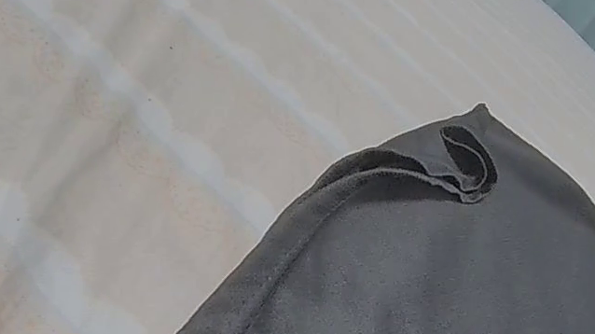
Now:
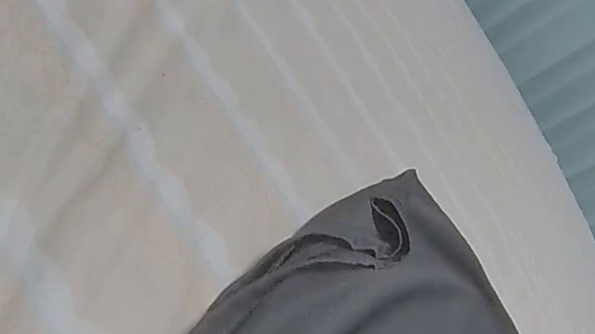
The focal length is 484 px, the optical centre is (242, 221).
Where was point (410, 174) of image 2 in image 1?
[481, 110]
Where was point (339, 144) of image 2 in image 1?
[390, 93]
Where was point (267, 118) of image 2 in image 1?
[298, 75]
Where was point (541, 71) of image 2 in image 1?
out of view
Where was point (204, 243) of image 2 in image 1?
[244, 204]
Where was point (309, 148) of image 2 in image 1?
[355, 100]
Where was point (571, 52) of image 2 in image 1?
out of view
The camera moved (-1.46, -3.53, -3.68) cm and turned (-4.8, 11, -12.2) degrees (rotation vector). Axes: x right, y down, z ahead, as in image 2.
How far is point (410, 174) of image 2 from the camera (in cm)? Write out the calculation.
Match in image 1: (481, 110)
Lens distortion: too large to triangulate
Depth ~ 37.2 cm
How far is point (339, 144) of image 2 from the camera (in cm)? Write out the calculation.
Match in image 1: (390, 93)
Lens distortion: too large to triangulate
Depth ~ 33.6 cm
